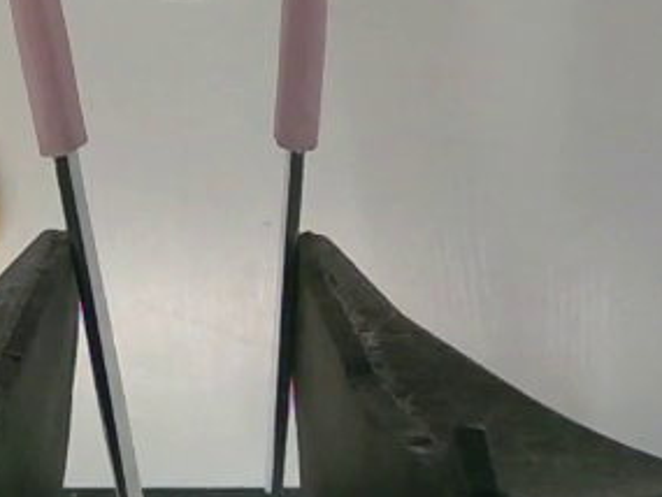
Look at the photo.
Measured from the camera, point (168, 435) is 506 mm away.
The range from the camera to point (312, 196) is 457 mm.
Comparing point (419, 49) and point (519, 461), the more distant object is point (419, 49).
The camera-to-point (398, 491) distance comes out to 73 mm.
